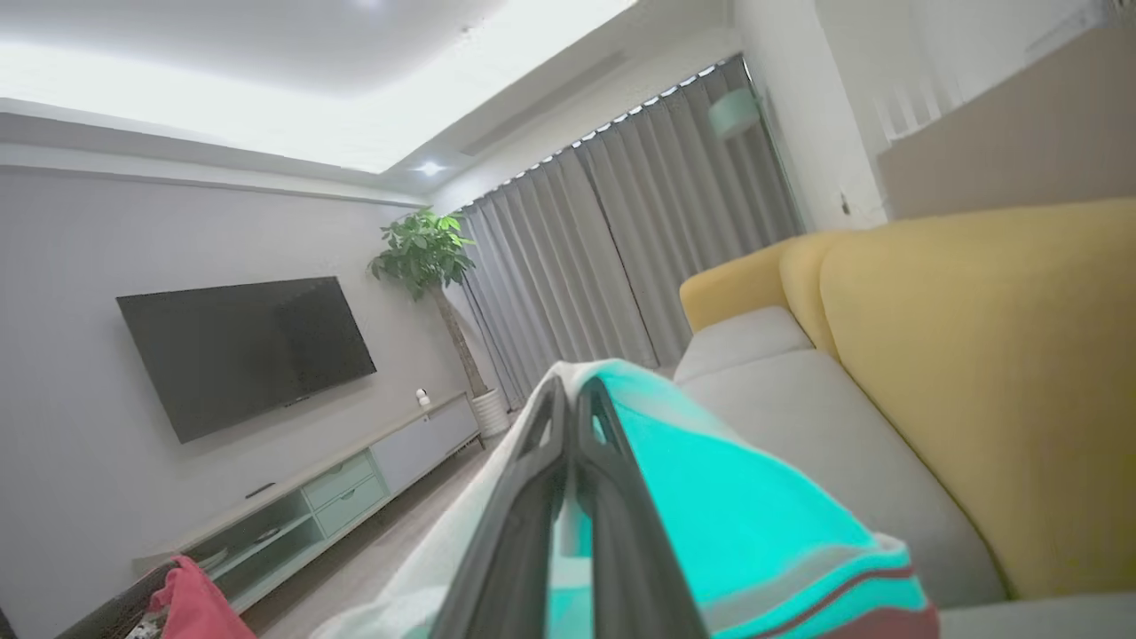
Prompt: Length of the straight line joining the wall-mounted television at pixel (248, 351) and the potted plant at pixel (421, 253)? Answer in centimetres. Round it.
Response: about 152 cm

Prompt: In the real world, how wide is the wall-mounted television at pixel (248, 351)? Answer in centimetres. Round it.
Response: about 72 cm

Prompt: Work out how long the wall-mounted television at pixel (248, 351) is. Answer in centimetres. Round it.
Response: about 118 cm

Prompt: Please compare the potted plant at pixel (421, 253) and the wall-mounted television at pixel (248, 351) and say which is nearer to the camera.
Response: the wall-mounted television

